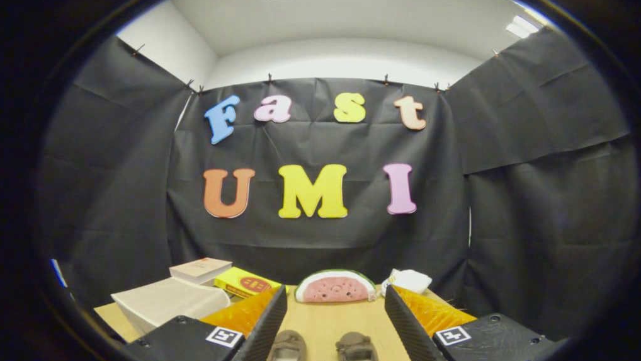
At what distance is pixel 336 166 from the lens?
1093 mm

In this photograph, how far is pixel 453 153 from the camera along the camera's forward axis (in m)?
1.025

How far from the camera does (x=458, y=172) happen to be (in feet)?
3.245

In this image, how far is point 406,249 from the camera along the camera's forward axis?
956 millimetres

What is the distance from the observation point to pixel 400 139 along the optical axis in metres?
1.104

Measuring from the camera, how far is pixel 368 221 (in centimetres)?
99.3

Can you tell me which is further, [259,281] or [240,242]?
[240,242]

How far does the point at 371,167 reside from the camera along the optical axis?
1.075 meters

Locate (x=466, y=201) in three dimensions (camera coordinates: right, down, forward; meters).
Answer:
(0.831, 0.120, 0.935)

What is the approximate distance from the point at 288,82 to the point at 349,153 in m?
0.753

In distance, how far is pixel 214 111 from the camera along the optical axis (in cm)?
126.2

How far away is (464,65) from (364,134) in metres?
1.553

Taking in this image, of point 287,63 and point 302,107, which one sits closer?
point 302,107

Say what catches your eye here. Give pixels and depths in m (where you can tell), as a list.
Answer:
- yellow box [245, 281]: 0.650 m
- pale wooden table [323, 326]: 0.453 m
- watermelon-slice toy [336, 288]: 0.621 m
- crumpled white cloth [409, 280]: 0.594 m
- storage box [165, 303]
- small white-topped box [201, 269]: 0.653 m

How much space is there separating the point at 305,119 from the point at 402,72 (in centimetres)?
91.5

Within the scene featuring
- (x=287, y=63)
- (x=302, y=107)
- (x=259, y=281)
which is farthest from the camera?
(x=287, y=63)

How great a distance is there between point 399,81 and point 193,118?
155.4 centimetres

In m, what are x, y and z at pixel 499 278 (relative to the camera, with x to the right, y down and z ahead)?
(0.852, 0.523, 0.561)
